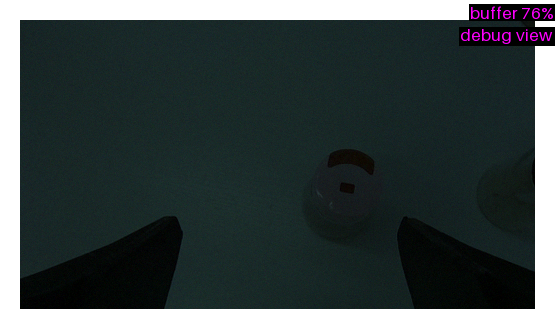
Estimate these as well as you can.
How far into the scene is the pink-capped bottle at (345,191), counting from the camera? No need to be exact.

roughly 24 cm

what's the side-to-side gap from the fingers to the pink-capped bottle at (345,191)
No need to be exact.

4 cm to the right

